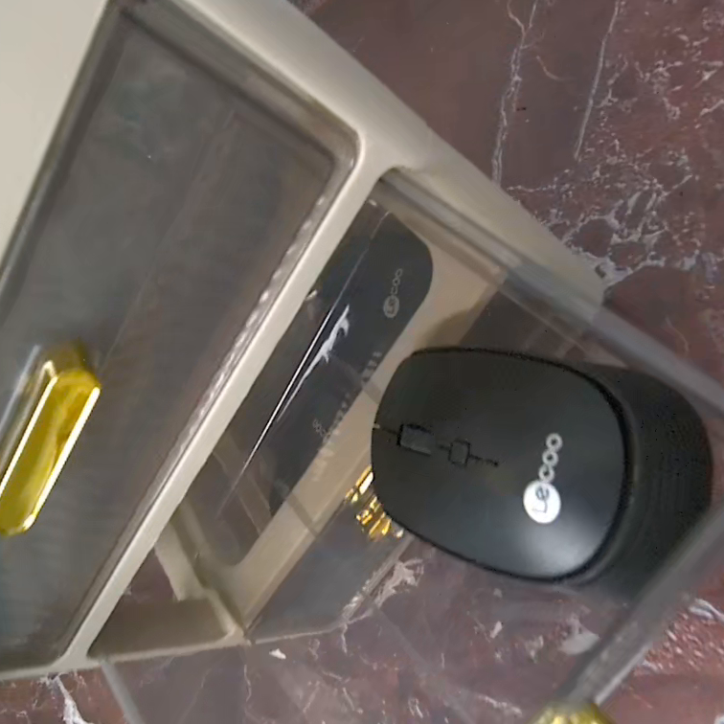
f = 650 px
In the real world, how long is the black mouse at pixel [545, 463]? Roughly is fine. Don't use digits.
Answer:
ten centimetres
Depth to the black mouse at pixel [545, 463], please. Roughly is fine. Don't use digits.
Answer:
sixteen centimetres
How far does the gold handle at pixel [54, 404] lie from the point of view of this shot? Roughly is fine. Don't use digits.
Answer:
fifteen centimetres
